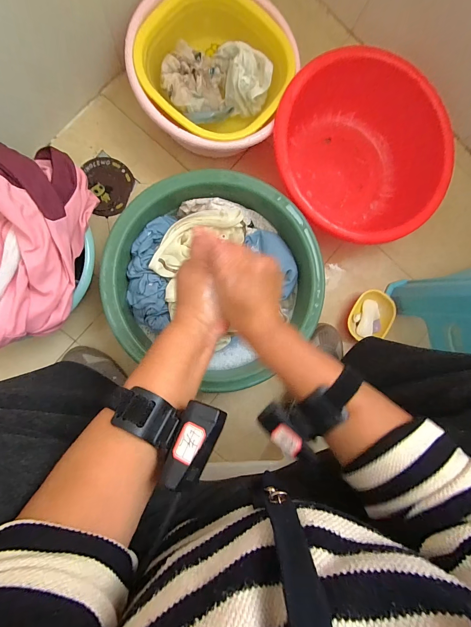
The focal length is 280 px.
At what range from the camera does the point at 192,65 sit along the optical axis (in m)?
0.523

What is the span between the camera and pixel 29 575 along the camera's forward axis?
0.538 ft

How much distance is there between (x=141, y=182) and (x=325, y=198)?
41.6 centimetres

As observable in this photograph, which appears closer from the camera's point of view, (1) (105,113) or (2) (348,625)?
(2) (348,625)

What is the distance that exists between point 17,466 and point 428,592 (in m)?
0.284

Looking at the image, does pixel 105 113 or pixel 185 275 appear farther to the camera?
pixel 105 113

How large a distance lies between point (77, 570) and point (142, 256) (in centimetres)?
42.4

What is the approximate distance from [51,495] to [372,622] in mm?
206

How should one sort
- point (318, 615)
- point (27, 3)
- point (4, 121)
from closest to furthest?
point (318, 615), point (27, 3), point (4, 121)

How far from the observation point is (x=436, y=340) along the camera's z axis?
571mm

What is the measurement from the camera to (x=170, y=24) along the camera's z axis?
50.7 cm

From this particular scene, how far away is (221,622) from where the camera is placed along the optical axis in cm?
13.5

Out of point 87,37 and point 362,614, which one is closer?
point 362,614

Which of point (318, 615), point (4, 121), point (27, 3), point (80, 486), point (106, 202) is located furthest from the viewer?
point (106, 202)

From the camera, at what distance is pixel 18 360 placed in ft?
1.925

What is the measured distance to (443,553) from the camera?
192mm

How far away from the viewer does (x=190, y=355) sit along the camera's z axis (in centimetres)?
27.5

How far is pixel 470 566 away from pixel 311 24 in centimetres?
94.1

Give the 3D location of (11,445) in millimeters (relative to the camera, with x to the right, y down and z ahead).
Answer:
(-186, 110, 237)

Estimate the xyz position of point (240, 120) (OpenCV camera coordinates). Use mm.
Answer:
(10, -389, 574)

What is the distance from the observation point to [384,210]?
0.680 m

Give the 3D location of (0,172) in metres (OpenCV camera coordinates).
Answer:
(-0.306, -0.184, 0.370)

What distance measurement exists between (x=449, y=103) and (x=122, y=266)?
2.986ft
